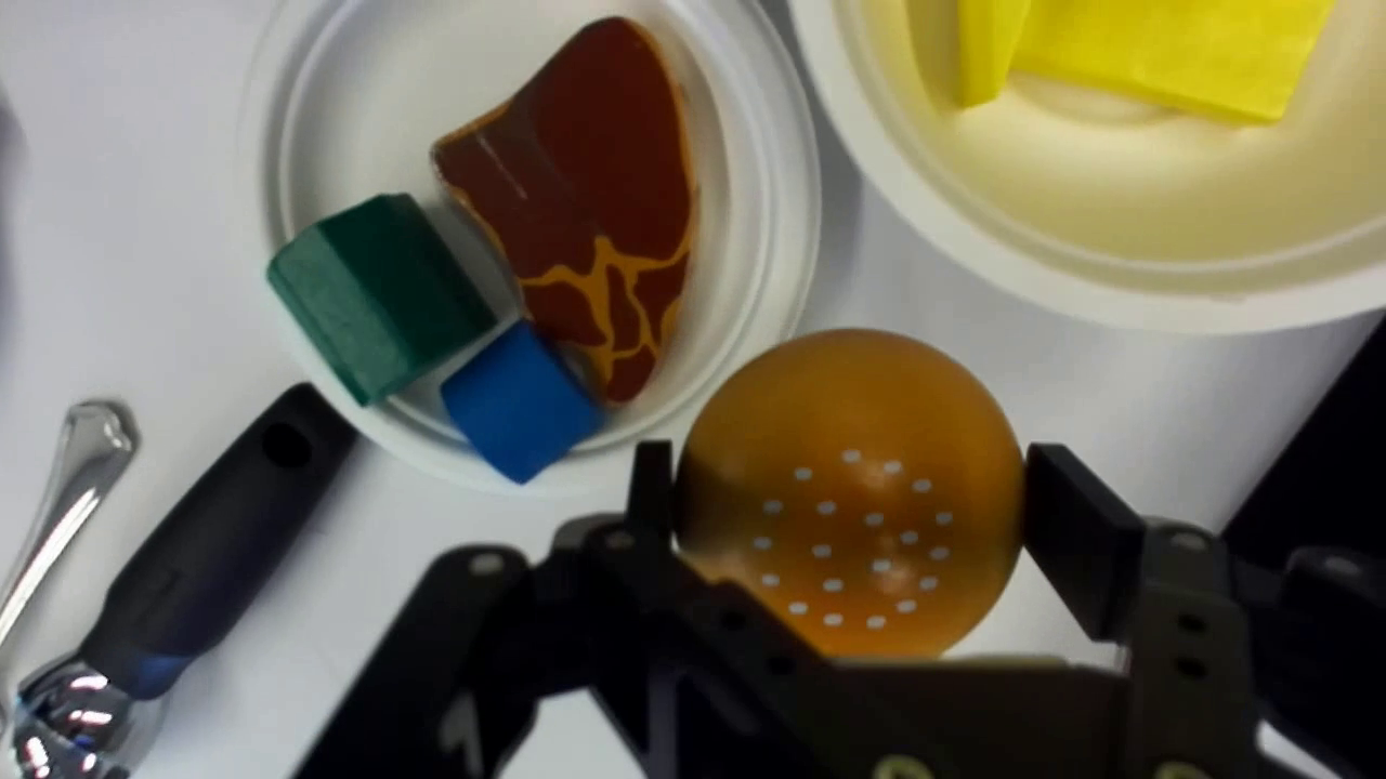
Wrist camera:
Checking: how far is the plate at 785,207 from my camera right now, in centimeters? 19.0 centimeters
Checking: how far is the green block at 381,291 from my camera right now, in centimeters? 18.4 centimeters
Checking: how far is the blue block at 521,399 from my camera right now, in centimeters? 19.9 centimeters
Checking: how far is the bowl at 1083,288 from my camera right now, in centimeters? 17.2 centimeters
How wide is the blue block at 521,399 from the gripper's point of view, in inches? 1.2 inches
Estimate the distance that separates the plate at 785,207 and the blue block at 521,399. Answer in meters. 0.080 meters
